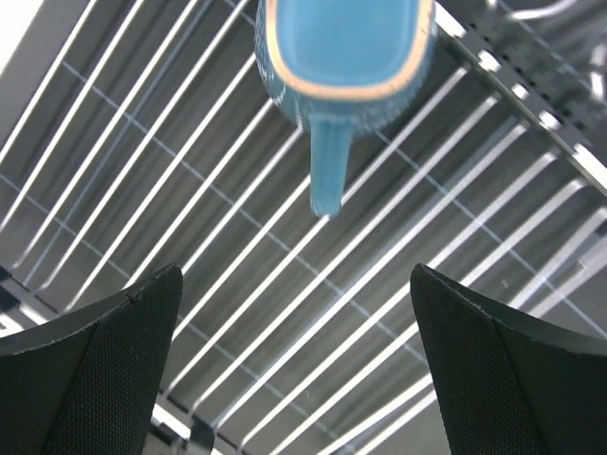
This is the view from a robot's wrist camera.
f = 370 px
depth offset point (188, 44) relative to the blue cup near (341, 52): 0.143m
depth offset point (51, 80) relative to point (470, 338): 0.175m
depth offset point (144, 160) relative to point (381, 19): 0.170m
depth offset the dish rack near (237, 284) relative to point (530, 320): 0.209m
point (96, 195) camera depth: 0.294m
spatial distance the dish rack near (237, 284) to the blue cup near (341, 52): 0.221m
